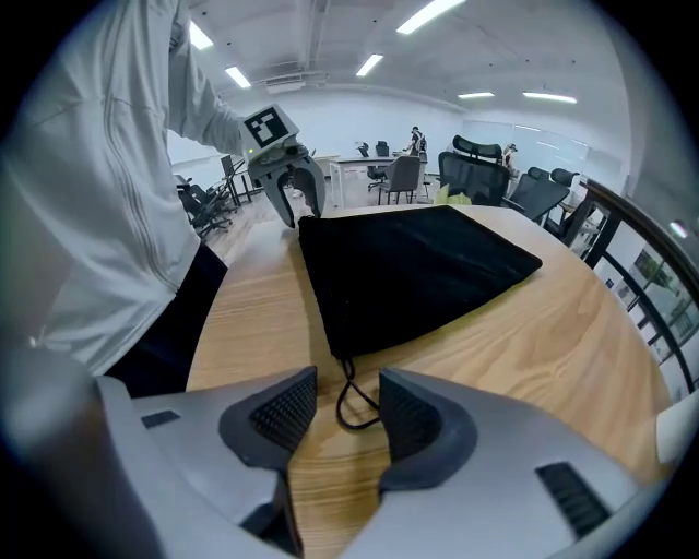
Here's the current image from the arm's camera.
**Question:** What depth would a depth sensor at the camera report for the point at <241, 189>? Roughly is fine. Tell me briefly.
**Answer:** 3.48 metres, roughly.

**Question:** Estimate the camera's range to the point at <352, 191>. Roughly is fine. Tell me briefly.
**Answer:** Looks like 3.27 metres.

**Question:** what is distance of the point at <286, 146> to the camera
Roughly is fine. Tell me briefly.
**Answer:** Its depth is about 0.20 metres.

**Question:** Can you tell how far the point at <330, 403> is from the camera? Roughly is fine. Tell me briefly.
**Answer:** Its depth is about 0.10 metres.

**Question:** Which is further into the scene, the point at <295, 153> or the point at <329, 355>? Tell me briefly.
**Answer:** The point at <295, 153> lies farther out.

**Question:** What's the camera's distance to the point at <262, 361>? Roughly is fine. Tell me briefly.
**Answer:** Maybe 0.12 metres.

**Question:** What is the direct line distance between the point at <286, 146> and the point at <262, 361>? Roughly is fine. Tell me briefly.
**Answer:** Roughly 0.29 metres.

